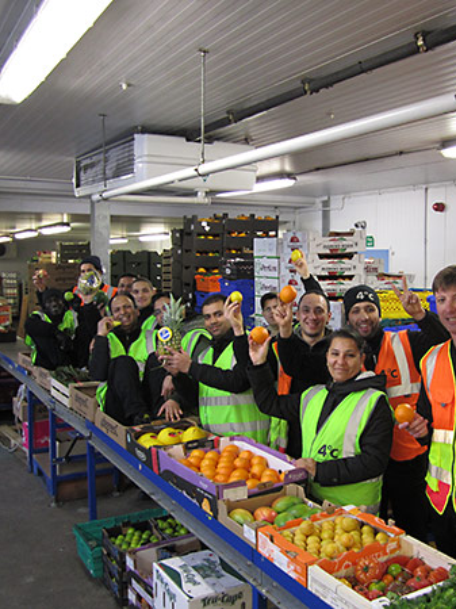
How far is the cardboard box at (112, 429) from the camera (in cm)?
398.6
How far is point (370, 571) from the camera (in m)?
2.061
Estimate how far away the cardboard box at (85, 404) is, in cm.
472.7
